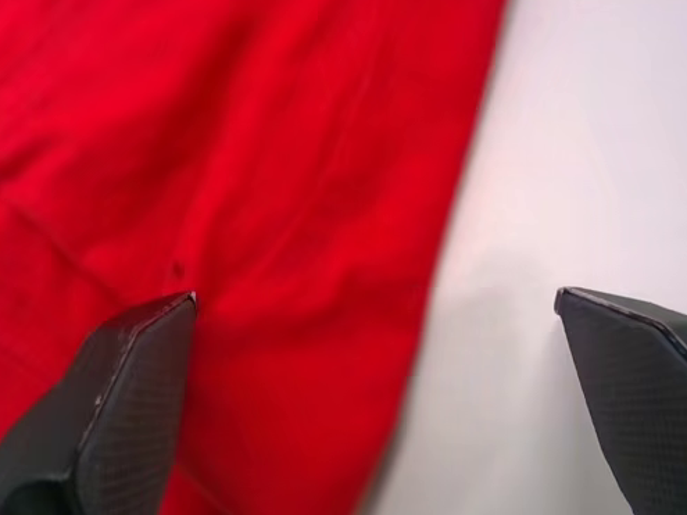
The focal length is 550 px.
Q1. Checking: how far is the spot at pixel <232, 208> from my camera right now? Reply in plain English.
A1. I'd estimate 105 millimetres.

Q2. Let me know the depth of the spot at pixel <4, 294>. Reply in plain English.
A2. 104 millimetres from the camera.

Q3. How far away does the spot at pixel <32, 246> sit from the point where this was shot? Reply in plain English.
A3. Around 106 millimetres.

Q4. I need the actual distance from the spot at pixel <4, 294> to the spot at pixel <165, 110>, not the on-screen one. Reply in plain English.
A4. I'd say 49 millimetres.

